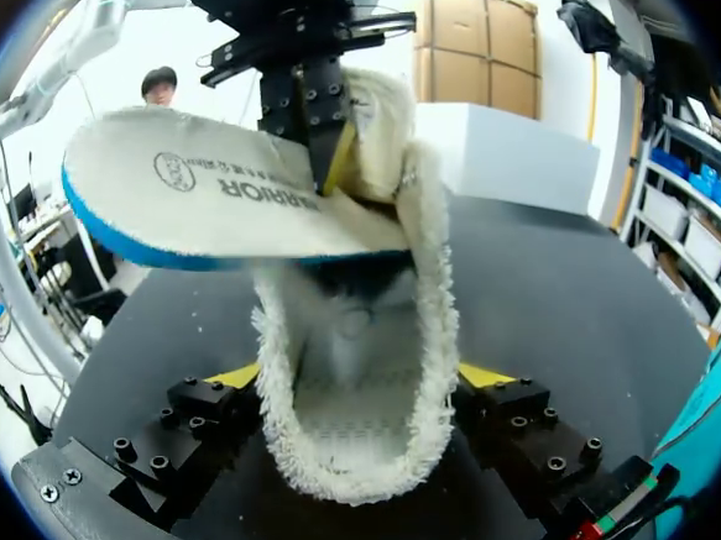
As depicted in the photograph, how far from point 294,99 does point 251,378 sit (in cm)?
14.1

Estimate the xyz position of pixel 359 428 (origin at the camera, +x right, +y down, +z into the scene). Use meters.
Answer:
(0.000, 0.061, 0.088)

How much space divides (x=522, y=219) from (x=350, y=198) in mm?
287

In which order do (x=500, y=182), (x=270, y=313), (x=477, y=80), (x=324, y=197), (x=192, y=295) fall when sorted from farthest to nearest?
1. (x=477, y=80)
2. (x=500, y=182)
3. (x=192, y=295)
4. (x=324, y=197)
5. (x=270, y=313)

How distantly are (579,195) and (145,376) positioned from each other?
0.615 m

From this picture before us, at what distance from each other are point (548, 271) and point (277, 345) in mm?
244

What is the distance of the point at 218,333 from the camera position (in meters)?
0.148

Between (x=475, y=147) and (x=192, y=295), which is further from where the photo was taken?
(x=475, y=147)

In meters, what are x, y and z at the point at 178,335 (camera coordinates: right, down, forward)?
(-0.123, 0.044, 0.143)

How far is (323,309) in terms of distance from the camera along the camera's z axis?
0.141 metres

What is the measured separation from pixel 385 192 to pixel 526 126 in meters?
0.329

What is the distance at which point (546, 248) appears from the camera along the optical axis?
0.242 m

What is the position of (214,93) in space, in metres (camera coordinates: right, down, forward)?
(-0.912, -1.114, 1.177)

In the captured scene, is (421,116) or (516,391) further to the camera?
(421,116)

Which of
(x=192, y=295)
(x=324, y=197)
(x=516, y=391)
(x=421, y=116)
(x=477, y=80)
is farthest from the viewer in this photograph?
(x=477, y=80)

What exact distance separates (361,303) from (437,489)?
0.349ft

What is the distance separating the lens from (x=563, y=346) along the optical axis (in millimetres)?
133

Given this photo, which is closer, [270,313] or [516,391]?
[516,391]

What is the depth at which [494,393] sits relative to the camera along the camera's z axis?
68mm

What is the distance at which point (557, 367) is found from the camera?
0.121 metres

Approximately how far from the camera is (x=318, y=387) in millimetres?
104

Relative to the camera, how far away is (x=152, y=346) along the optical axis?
0.432 ft

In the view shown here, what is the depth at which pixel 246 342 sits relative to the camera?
14.2cm
